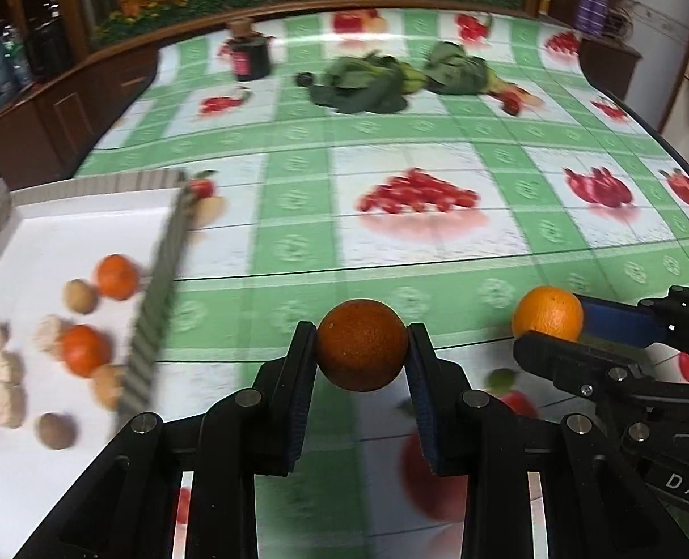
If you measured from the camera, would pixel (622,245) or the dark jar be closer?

pixel (622,245)

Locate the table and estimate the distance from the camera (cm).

(421,278), 21.8cm

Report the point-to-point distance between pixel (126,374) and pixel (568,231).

31.6cm

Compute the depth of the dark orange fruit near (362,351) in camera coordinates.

10.7cm

